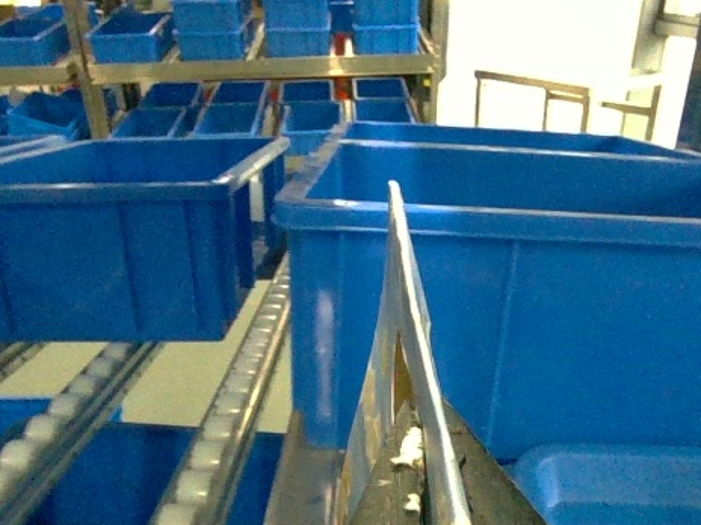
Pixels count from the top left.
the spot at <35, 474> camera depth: 46.0 cm
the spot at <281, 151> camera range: 89.8 cm
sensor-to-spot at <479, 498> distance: 7.3 cm
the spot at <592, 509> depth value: 36.5 cm
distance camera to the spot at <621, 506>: 36.8 cm
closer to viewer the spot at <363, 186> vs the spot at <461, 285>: the spot at <461, 285>
